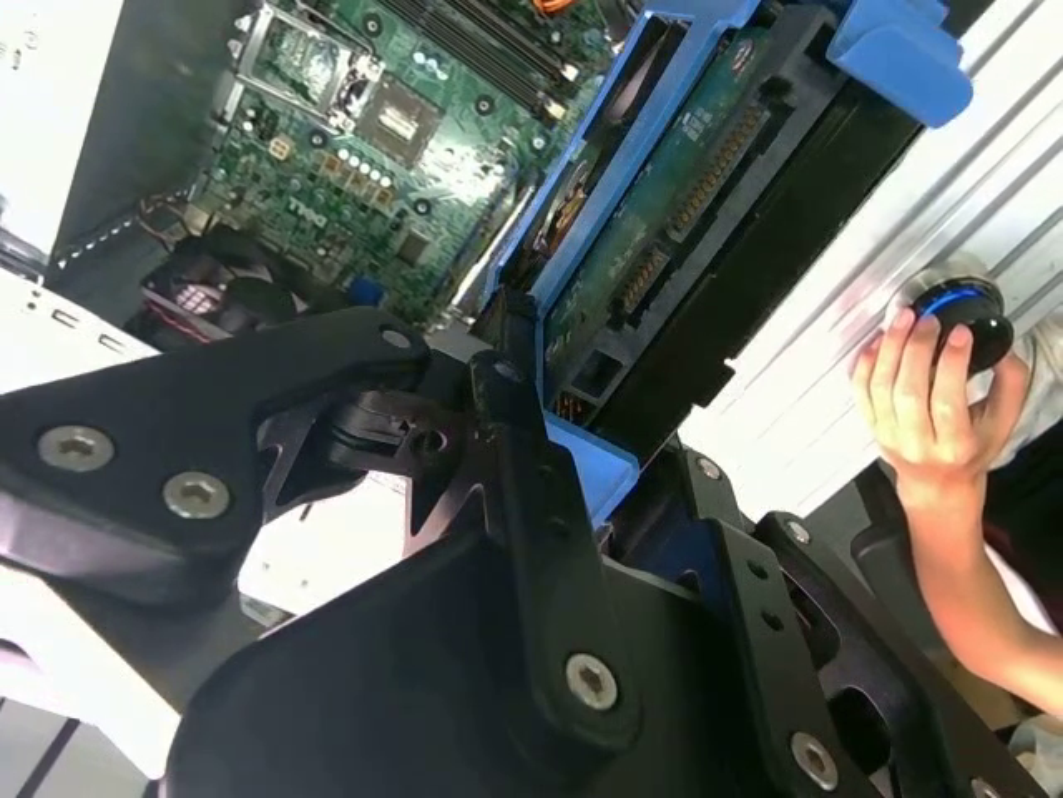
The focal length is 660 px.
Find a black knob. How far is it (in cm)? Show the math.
Location: (960, 300)
Endpoints: (945, 280), (994, 365)
Size in pixels = sqrt((994 - 945)^2 + (365 - 280)^2) = 98 px
Real size: about 6.4 cm
Depth = focal length * real size / size in pixels = 660 * 6.4 / 98 = 43.1 cm
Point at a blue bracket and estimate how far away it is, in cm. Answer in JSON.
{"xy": [891, 42], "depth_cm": 8.6}
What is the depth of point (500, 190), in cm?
41.7
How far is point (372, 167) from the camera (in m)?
0.41
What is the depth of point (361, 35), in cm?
37.1
